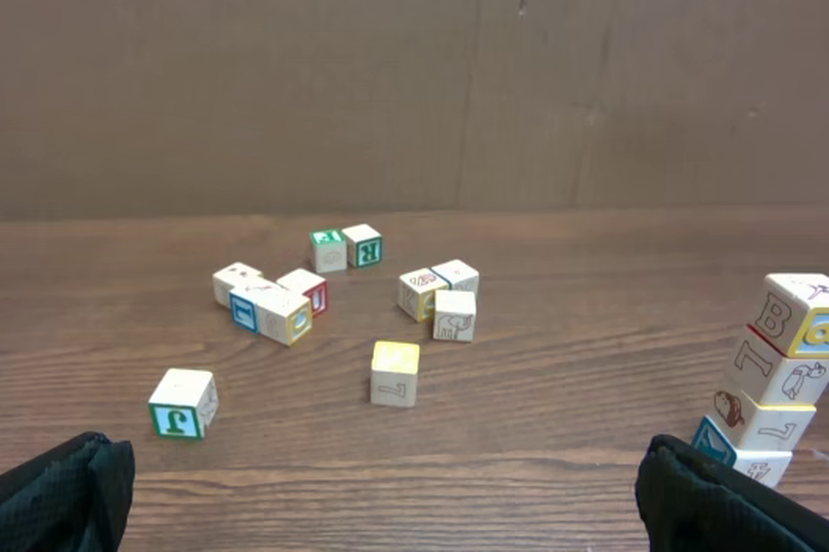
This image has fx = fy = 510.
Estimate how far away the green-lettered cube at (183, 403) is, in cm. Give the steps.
Real span ≈ 4.1 cm
Opposite edges: (180, 438), (186, 370)
Span in the image = √((186 − 180)² + (438 − 370)²) = 68 px
Distance from the camera = focal length × real span / span in the image = 510 × 4.1 / 68 = 30.8 cm
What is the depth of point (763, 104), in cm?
58.9
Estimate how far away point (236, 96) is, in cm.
56.8
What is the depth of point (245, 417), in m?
0.329
